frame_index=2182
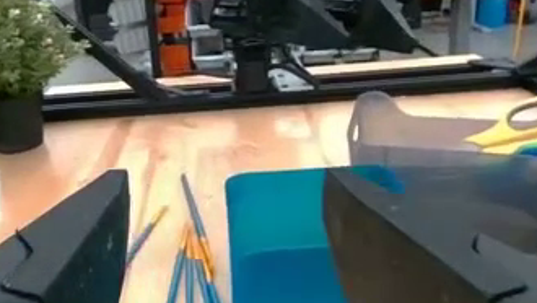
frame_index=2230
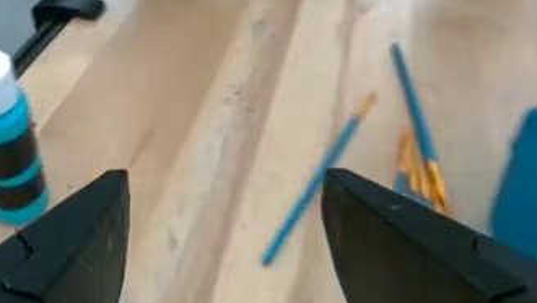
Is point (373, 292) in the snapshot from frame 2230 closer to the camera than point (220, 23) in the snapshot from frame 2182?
yep
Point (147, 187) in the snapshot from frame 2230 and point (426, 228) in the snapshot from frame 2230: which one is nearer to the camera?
point (426, 228) in the snapshot from frame 2230
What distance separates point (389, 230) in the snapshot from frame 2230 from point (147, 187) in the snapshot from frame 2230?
roughly 24.5 centimeters
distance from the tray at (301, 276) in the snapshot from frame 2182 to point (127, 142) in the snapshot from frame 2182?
roughly 33.4 centimeters
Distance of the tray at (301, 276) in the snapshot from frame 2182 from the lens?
roughly 41.9 centimeters
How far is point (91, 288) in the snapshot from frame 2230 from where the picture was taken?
roughly 7.5 centimeters
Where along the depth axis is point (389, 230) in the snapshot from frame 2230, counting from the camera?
roughly 8.4 centimeters
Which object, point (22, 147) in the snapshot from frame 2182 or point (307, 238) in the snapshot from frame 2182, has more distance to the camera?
point (22, 147) in the snapshot from frame 2182
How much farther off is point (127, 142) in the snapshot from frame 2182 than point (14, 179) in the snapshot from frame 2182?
roughly 8.9 centimeters
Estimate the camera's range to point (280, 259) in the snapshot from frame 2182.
roughly 43.7 centimeters
